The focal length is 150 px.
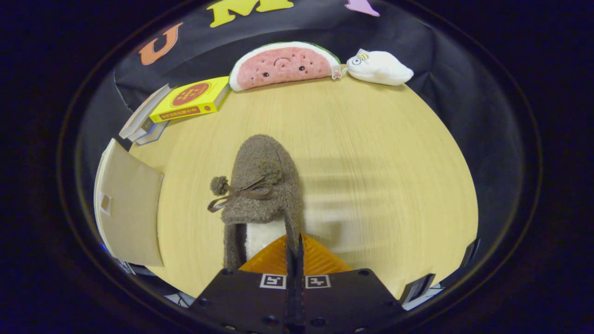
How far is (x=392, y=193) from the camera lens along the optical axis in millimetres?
186

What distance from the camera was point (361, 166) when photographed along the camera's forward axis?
0.21 m

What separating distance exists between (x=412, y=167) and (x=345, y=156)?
0.12 meters

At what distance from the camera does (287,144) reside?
0.24 metres

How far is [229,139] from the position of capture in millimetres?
261

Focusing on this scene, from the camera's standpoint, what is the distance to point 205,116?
0.31 m

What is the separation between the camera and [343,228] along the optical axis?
6.73 inches

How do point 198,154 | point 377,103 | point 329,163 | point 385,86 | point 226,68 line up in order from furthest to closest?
point 226,68 → point 385,86 → point 377,103 → point 198,154 → point 329,163

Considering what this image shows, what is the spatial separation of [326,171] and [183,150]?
31.0 centimetres

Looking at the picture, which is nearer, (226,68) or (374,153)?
(374,153)

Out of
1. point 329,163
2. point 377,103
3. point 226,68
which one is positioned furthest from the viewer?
point 226,68

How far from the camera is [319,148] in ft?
0.77

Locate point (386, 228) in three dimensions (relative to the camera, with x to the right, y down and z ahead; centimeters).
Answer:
(11.6, 9.1, 16.4)

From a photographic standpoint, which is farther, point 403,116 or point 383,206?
point 403,116

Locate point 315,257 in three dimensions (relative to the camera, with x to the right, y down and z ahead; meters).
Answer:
(0.011, 0.079, 0.098)

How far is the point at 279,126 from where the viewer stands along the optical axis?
0.27 m

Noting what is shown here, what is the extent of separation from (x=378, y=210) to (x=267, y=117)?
275 millimetres

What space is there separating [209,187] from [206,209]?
0.04 metres

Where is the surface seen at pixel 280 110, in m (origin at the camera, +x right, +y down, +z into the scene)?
(-0.043, -0.142, 0.290)

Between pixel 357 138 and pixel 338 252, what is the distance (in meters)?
0.20

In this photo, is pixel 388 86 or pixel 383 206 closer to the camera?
pixel 383 206

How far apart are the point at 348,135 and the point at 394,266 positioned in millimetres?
254

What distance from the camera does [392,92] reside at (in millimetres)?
300
